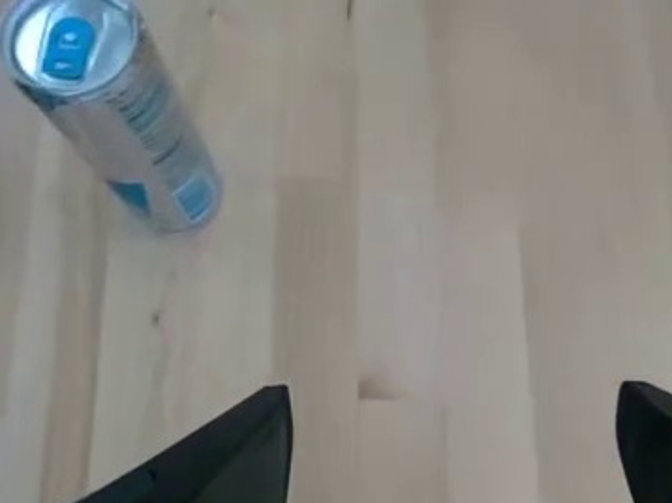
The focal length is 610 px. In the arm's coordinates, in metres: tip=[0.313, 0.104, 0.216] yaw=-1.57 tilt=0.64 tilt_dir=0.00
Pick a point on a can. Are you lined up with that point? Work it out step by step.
Can: pixel (79, 49)
Going straight down, the gripper lands at: (416, 471)
Offset right in the image ≈ -0.128 m
Offset up in the image ≈ 0.145 m
Image right, in the arm's axes = (cos(yaw), sin(yaw)) = (cos(-1.57), sin(-1.57)) = (0.001, -1.000)
Image up, in the arm's axes = (-sin(yaw), cos(yaw)) = (1.000, 0.001)
Move = offset right * image right + offset up * image up = -0.128 * (0.001, -1.000) + 0.145 * (1.000, 0.001) = (0.145, 0.128) m
New position = tip + move = (0.313, 0.104) + (0.145, 0.128) = (0.458, 0.232) m
Distance to move = sqrt(0.145^2 + 0.128^2) = 0.193 m
Lined up (within 0.02 m)? 0.193 >= 0.02, so no
